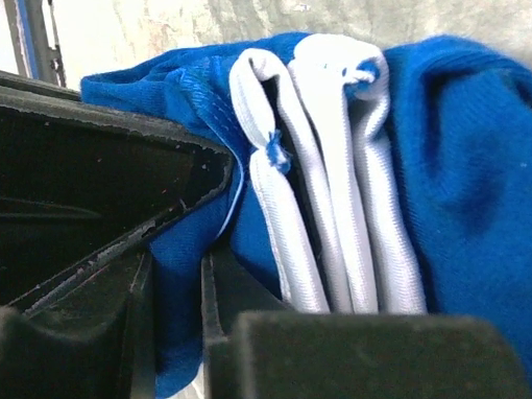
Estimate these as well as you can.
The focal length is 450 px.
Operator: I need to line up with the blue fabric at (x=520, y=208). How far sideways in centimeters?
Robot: 4.7 to the right
